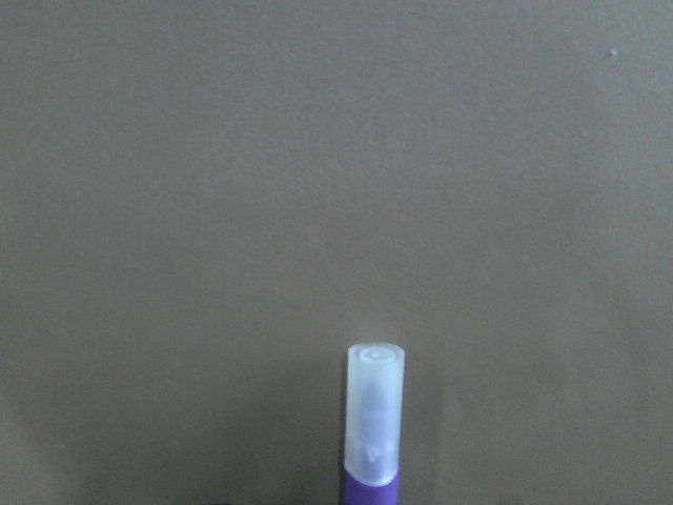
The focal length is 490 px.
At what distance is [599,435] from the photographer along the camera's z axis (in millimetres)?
151

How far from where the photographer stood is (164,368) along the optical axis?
139mm

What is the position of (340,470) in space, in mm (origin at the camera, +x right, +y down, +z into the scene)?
(1, 67, 148)

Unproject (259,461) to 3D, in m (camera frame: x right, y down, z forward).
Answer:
(-0.024, 0.063, 0.146)

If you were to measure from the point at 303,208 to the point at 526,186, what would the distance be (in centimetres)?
6.2

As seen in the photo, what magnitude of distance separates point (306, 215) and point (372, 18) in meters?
0.054

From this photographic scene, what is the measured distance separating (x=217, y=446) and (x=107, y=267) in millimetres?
61

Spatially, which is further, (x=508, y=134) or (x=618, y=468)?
(x=618, y=468)

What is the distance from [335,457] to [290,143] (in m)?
0.094

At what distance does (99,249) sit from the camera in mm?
132

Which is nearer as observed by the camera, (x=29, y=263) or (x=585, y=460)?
(x=29, y=263)

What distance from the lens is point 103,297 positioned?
13.5 cm

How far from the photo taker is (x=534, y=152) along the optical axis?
0.439 feet

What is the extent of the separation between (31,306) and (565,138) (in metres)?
0.154

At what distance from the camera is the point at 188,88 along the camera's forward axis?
0.413 feet

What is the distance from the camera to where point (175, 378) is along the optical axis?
0.140 meters

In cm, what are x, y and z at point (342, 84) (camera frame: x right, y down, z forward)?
(0.1, -4.4, 12.8)

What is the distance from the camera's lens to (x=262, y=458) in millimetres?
146

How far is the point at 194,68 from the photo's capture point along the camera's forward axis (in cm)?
12.5

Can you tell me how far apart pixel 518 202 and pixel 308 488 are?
106mm

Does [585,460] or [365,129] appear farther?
[585,460]
